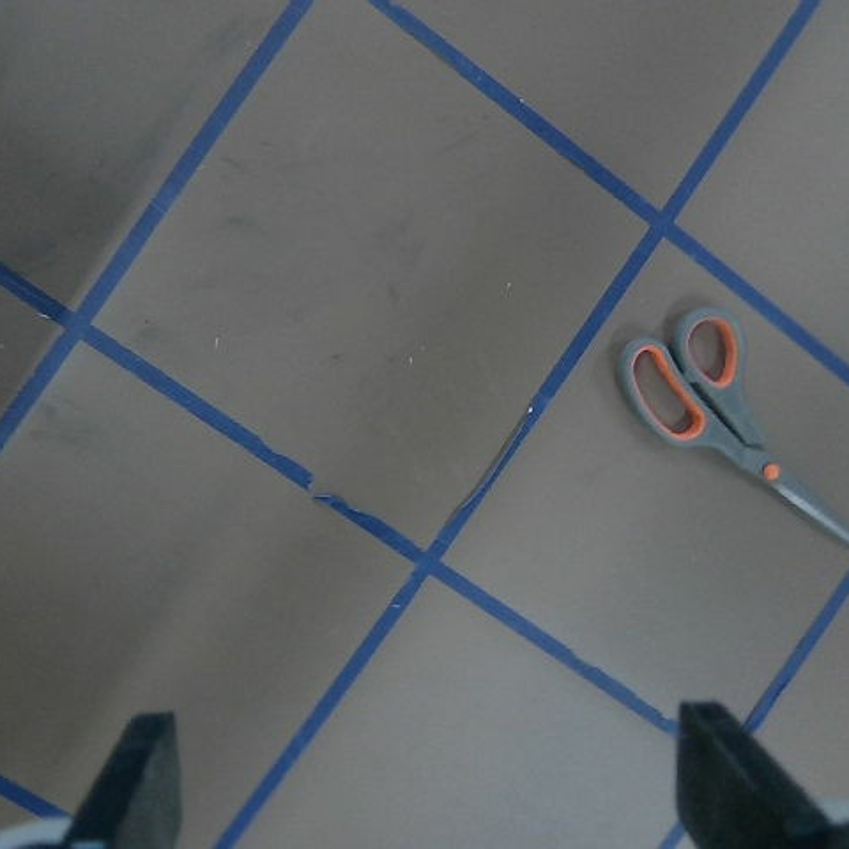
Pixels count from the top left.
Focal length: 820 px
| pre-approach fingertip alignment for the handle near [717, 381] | right by 19.6 cm / up by 5.1 cm |
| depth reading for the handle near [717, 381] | 48.4 cm |
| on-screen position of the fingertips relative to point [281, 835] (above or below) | above |
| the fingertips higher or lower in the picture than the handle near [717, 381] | lower |
